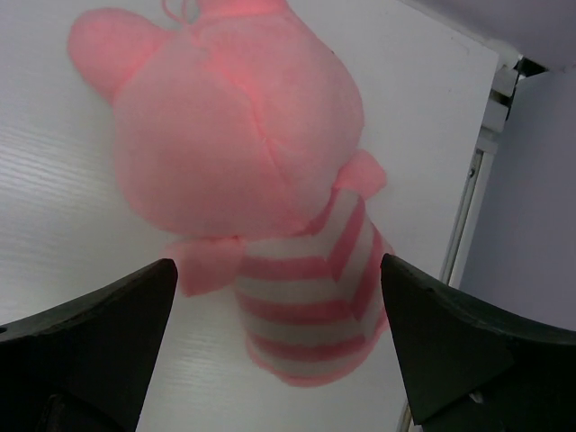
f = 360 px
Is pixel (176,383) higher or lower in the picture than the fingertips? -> Lower.
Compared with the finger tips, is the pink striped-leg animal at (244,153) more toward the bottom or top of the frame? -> Top.
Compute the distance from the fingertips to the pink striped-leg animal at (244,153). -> 50 millimeters.
